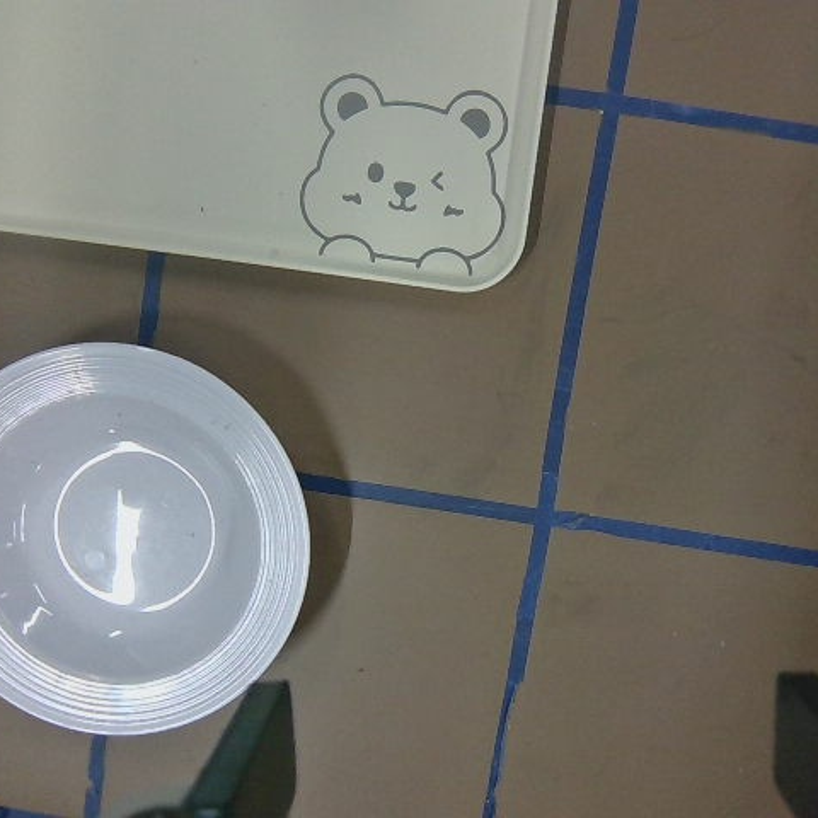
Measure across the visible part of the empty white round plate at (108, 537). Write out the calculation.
True size ≈ 22.7 cm
Opposite edges: (115, 343), (115, 735)
Size in the image = 735 - 343 = 392 px
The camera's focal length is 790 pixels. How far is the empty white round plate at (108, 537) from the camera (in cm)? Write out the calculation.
Depth = focal length × true size / size in the image = 790 × 22.7 / 392 = 45.7 cm
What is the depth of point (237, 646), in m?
0.45
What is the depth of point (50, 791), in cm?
48.6
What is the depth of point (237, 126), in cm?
44.2
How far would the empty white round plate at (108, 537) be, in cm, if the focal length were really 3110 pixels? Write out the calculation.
Depth = focal length × true size / size in the image = 3110 × 22.7 / 392 = 180.1 cm
